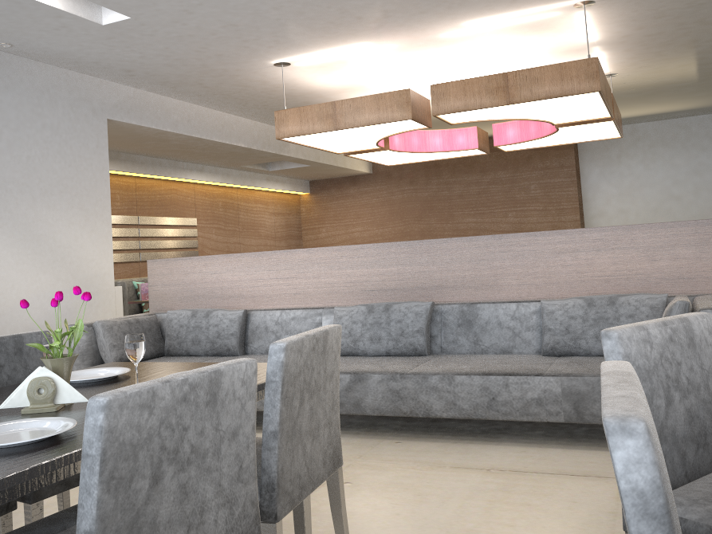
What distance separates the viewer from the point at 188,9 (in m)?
4.17

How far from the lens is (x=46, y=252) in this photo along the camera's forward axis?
16.4 feet

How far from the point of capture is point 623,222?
9828 millimetres

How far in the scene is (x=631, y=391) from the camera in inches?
33.1

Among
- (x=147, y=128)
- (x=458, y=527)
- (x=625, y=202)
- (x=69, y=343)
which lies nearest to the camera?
(x=69, y=343)

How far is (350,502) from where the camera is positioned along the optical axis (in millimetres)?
2773

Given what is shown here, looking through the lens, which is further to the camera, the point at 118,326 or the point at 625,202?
the point at 625,202

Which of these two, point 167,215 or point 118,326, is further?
point 167,215

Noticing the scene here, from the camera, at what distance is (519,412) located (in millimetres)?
3327

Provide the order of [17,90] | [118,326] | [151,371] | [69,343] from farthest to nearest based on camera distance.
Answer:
[17,90] > [118,326] > [151,371] > [69,343]

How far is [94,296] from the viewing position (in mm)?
5422

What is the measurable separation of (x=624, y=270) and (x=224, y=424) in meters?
3.13

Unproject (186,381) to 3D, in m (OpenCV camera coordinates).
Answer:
(-0.28, 0.19, 1.17)

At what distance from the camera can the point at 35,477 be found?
1.22 meters

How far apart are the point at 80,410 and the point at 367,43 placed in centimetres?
410

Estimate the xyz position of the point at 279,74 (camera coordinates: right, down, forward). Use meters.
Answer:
(-0.64, -1.62, 5.81)

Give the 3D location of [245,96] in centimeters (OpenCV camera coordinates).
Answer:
(-104, -160, 650)

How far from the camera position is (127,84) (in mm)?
5807

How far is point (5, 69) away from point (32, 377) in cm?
388

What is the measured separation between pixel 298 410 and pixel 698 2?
4.47 meters

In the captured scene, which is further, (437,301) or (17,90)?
(17,90)

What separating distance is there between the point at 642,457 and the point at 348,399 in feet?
9.88

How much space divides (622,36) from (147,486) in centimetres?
535
